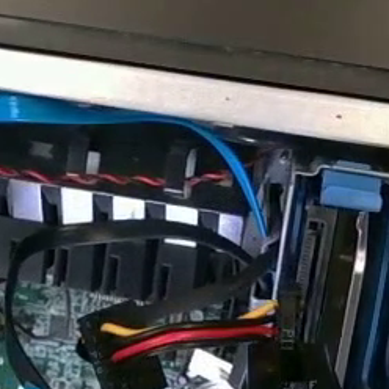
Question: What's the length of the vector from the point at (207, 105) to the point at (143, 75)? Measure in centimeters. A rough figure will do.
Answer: Straight line: 2 cm.

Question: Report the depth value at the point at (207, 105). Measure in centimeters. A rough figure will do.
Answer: Looks like 16 cm.

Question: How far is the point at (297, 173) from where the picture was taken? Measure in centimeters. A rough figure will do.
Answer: That's 17 cm.

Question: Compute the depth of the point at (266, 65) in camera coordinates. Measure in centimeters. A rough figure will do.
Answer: Approximately 15 cm.

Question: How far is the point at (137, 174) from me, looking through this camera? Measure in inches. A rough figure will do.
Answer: 9 in, roughly.

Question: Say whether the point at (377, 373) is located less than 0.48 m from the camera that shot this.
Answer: Yes.

